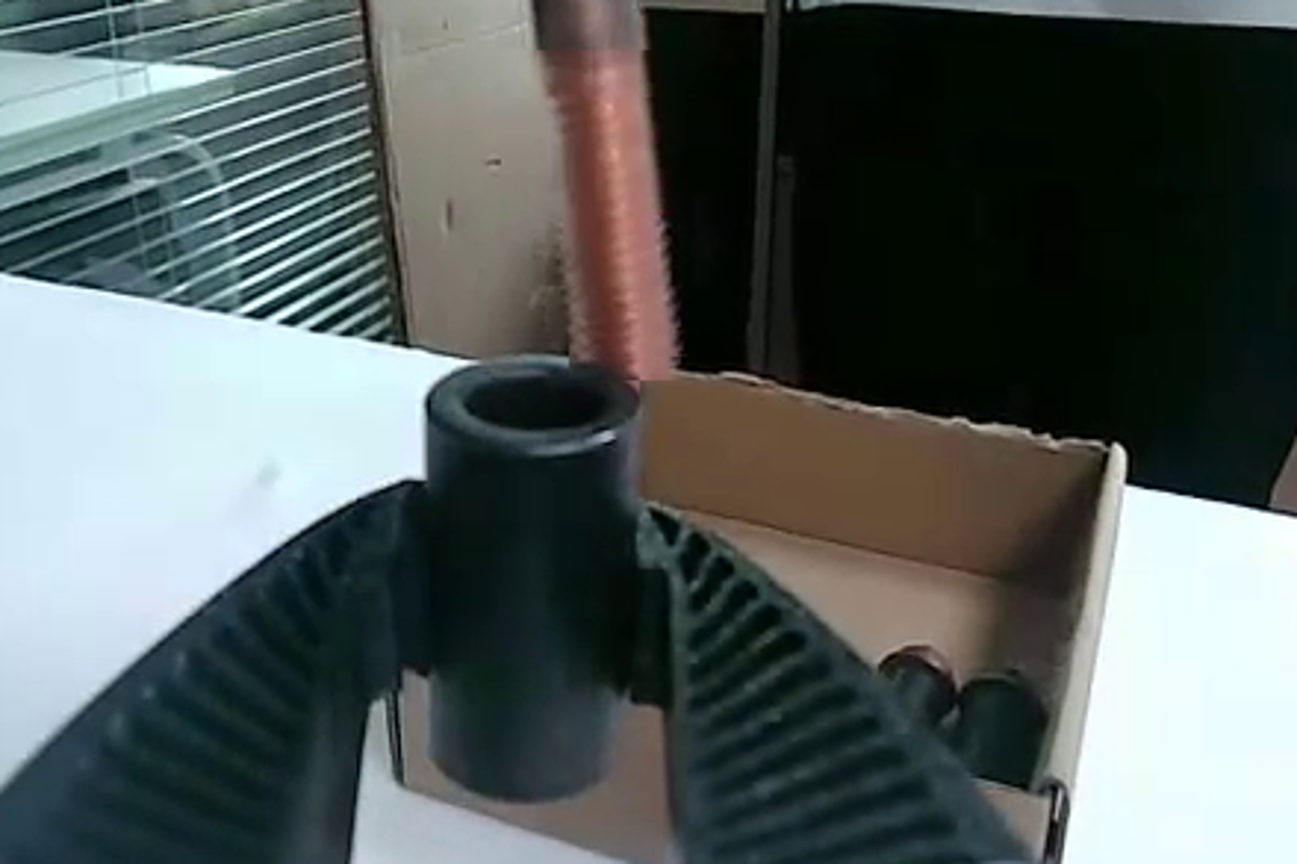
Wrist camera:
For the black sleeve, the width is 0.022 meters.
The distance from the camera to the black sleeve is 0.132 meters.
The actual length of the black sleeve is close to 0.046 meters.
